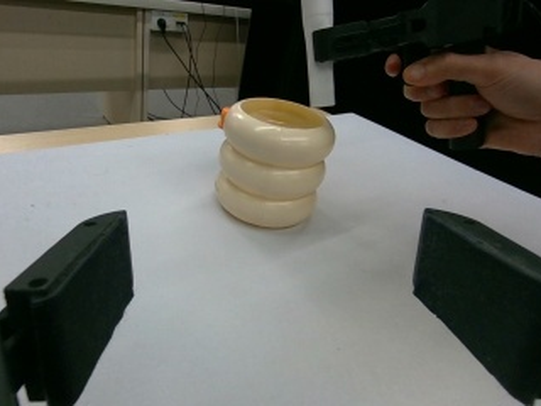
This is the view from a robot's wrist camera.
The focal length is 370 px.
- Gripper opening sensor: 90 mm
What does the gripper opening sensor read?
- 90 mm
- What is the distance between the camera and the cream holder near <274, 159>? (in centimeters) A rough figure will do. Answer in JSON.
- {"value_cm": 31}
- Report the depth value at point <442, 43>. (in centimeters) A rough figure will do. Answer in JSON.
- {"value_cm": 26}
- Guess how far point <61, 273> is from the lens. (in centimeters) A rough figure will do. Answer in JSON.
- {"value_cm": 7}
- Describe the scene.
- A cream container shaped like stacked rings stands on a white tabletop. At the upper right, a hand holds a black device near a white object. Black gripper jaws show at the left and right edges, and cables hang from a wall outlet in the background.
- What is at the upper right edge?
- A hand holding a black device
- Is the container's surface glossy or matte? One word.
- Glossy
